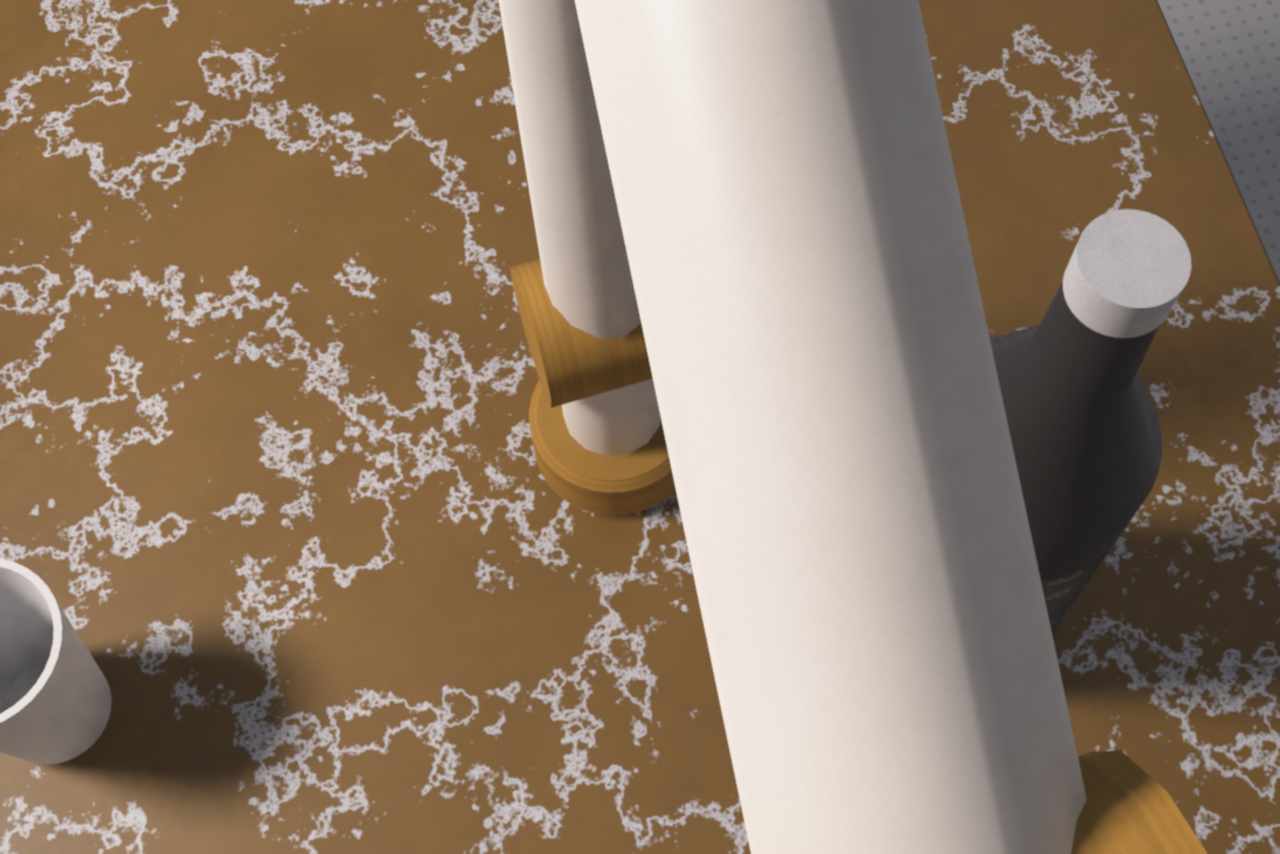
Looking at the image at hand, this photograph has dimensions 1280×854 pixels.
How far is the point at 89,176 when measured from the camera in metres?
0.81

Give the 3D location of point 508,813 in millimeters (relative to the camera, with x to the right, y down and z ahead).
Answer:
(-54, 158, 686)

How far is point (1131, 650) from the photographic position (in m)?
0.71

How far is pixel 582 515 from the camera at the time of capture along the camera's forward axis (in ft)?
2.42

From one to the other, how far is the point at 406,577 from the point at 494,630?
46 millimetres

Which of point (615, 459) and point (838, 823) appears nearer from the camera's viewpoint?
point (838, 823)

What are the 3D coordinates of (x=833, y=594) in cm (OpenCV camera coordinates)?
(2.2, 1.9, 19.3)

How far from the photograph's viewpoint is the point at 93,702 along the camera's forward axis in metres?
0.68

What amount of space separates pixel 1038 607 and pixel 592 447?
20.11 inches

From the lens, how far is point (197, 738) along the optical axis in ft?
2.30

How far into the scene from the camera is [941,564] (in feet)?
0.63

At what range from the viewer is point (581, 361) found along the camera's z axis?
61.8 cm

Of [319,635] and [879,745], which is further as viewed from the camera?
[319,635]

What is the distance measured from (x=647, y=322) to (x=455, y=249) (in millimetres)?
596

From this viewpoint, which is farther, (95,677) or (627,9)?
(95,677)

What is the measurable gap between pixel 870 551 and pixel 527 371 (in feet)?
1.91

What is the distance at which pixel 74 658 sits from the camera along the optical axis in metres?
0.64

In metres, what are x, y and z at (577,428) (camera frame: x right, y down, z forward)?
(-0.026, 0.001, 0.701)

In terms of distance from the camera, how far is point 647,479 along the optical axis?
2.329 ft

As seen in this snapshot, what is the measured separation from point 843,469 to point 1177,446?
59.7 cm

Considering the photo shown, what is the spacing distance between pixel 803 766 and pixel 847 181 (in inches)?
2.68
